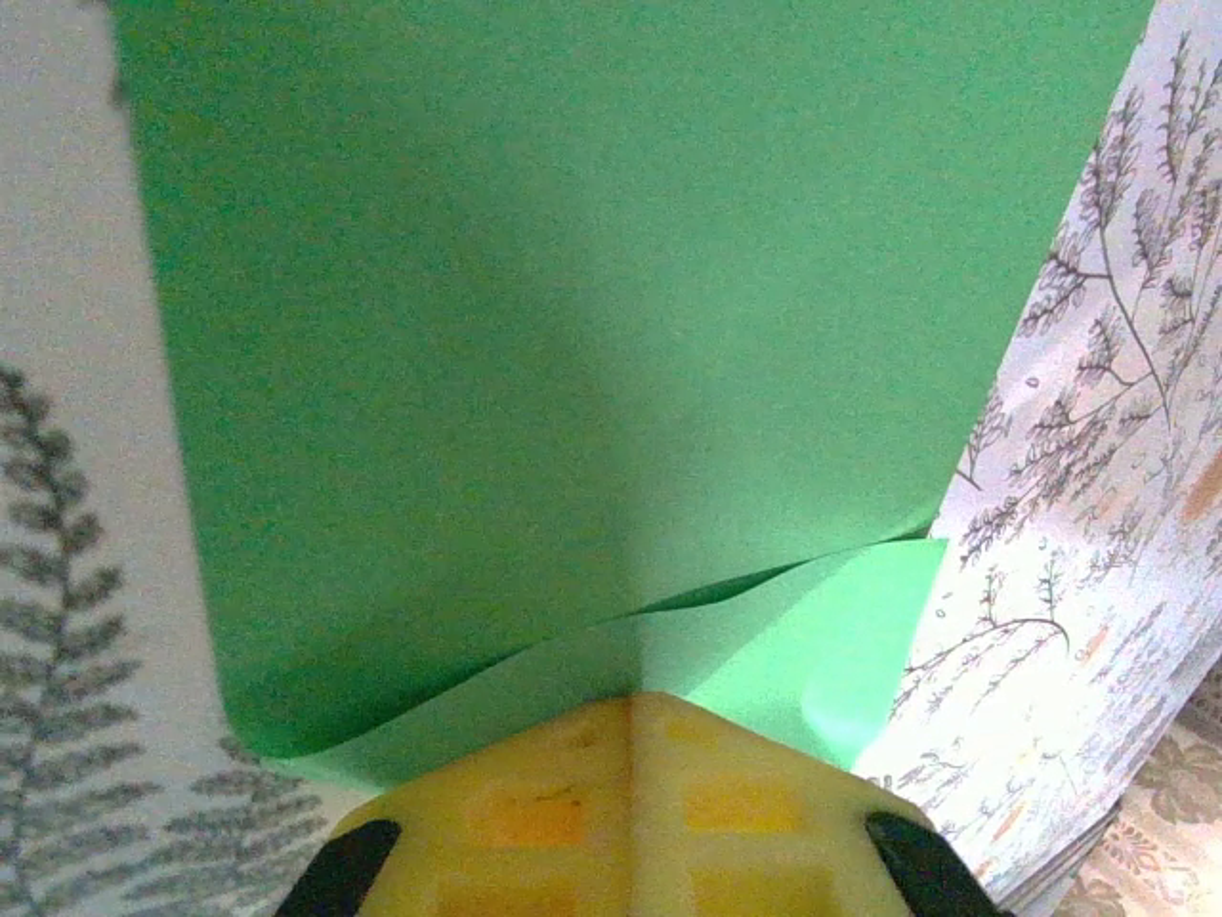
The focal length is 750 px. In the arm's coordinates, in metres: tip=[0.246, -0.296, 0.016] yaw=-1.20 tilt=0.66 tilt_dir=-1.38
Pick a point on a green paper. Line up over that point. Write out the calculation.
Green paper: at (799, 658)
Spot straight below the gripper: (625, 725)
Gap right in the image ≈ 0.033 m
Gap up in the image ≈ -0.007 m (as if seen from straight overhead; perspective puts the point's pixel above the landing spot)
Image right, in the arm's axes = (cos(yaw), sin(yaw)) = (cos(-1.20), sin(-1.20)) = (0.362, -0.932)
Image up, in the arm's axes = (-sin(yaw), cos(yaw)) = (0.932, 0.362)
Move = gap right · image right + gap up · image up = 0.033 · (0.362, -0.932) + (-0.007) · (0.932, 0.362) = (0.005, -0.033) m
Goal = tip + move = (0.246, -0.296) + (0.005, -0.033) = (0.251, -0.329) m
Distance to move = √(0.005² + (-0.033)²) = 0.033 m
Already lined up (within 0.02 m)? 0.033 ≥ 0.02, so no
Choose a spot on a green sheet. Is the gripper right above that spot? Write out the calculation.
Green sheet: at (579, 314)
Spot straight below the gripper: (625, 725)
Gap right in the image ≈ -0.005 m
Gap up in the image ≈ 0.057 m
Image right, in the arm's axes = (cos(yaw), sin(yaw)) = (cos(-1.20), sin(-1.20)) = (0.362, -0.932)
Image up, in the arm's axes = (-sin(yaw), cos(yaw)) = (0.932, 0.362)
Move = gap right · image right + gap up · image up = -0.005 · (0.362, -0.932) + 0.057 · (0.932, 0.362) = (0.051, 0.025) m
Goal = tip + move = (0.246, -0.296) + (0.051, 0.025) = (0.297, -0.271) m
Distance to move = √(0.051² + 0.025²) = 0.057 m
Lined up (within 0.02 m)? 0.057 ≥ 0.02, so no
